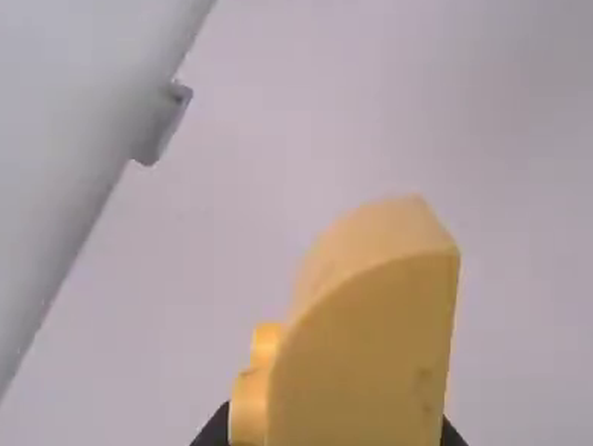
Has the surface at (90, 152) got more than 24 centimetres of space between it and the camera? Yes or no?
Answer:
Yes.
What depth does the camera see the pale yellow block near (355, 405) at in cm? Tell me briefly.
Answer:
Somewhere near 6.5 centimetres.
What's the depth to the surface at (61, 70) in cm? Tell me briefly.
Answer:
The camera is 42.2 centimetres from the surface at (61, 70).
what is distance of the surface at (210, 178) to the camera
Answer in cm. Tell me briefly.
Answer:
The camera is 40.3 centimetres from the surface at (210, 178).
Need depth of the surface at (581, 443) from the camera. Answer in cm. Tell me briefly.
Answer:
Depth: 23.4 centimetres.
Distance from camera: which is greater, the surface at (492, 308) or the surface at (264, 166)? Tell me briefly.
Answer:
The surface at (264, 166) is farther.
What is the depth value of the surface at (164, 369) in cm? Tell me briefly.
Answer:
36.7 centimetres from the camera.
